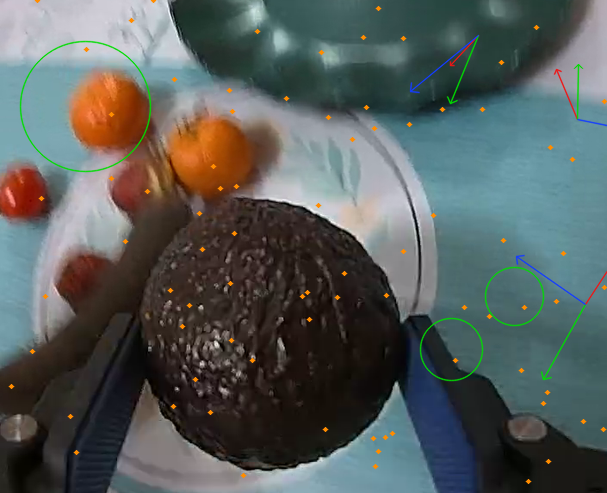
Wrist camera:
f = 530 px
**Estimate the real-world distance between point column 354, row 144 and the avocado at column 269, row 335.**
~0.159 meters

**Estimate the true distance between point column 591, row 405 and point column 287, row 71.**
~0.205 meters

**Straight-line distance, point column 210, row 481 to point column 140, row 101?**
~0.188 meters

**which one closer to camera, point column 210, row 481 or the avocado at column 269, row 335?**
The avocado at column 269, row 335

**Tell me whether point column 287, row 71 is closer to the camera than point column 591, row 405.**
Nope

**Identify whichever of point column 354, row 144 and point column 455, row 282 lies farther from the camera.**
Point column 354, row 144

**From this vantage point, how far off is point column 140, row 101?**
~0.258 meters

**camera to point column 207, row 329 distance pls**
~0.098 meters

